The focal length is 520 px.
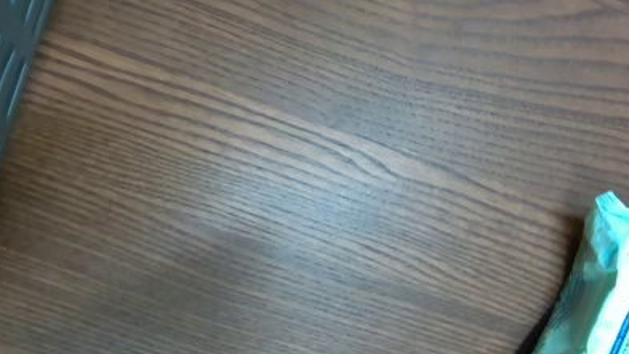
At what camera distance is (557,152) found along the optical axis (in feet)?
1.04

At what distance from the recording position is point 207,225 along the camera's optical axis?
0.905 feet

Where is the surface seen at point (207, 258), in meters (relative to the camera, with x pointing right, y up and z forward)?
(-0.058, -0.044, 0.275)

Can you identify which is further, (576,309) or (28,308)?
(576,309)

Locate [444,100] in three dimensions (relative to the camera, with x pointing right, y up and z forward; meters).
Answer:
(0.072, 0.043, 0.306)

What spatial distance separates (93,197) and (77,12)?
0.321 feet

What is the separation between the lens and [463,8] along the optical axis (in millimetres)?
311

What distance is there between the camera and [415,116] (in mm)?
302

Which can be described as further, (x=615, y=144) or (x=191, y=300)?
(x=615, y=144)

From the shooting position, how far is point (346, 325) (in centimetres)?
28.8

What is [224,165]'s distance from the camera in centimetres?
27.9

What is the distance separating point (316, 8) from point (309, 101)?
0.05 m

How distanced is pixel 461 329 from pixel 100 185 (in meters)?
0.22

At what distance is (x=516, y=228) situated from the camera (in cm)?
31.1

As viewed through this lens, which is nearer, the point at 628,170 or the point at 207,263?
the point at 207,263

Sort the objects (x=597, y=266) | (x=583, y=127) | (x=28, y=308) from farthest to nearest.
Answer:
(x=583, y=127) → (x=597, y=266) → (x=28, y=308)

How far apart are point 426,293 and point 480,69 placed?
0.13m

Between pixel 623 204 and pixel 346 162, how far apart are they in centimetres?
15.0

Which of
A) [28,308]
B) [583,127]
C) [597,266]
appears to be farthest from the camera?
[583,127]

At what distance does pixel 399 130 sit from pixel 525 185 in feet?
0.27

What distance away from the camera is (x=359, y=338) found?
28.9cm

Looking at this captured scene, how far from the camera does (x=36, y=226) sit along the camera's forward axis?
258 mm

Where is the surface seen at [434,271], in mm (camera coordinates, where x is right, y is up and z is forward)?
(67, -54, 300)
